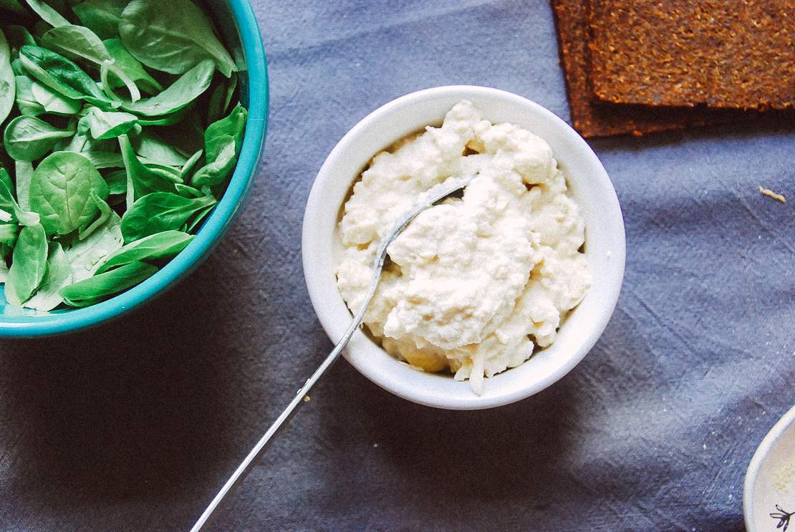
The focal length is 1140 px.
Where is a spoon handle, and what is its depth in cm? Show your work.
Position in the image: (276, 426)
Edges: (193, 531), (379, 268)
Size in the image = sqrt((379 - 193)^2 + (531 - 268)^2) = 322 px
Real size ≈ 9.2 cm
Distance = focal length * real size / size in the image = 1140 * 9.2 / 322 = 32.6 cm
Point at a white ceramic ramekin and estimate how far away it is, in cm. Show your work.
Position in the image: (581, 188)
Edges: (314, 184), (612, 308)
Size in the image = sqrt((612 - 314)^2 + (308 - 184)^2) = 323 px
Real size ≈ 9.5 cm
Distance = focal length * real size / size in the image = 1140 * 9.5 / 323 = 33.5 cm
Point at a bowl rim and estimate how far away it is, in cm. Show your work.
Position in the image: (318, 240)
Edges: (301, 252), (623, 245)
Size in the image = sqrt((623 - 301)^2 + (252 - 245)^2) = 322 px
Real size ≈ 9.4 cm
Distance = focal length * real size / size in the image = 1140 * 9.4 / 322 = 33.3 cm
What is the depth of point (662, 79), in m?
0.378
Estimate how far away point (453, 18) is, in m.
0.379
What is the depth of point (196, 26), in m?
0.320
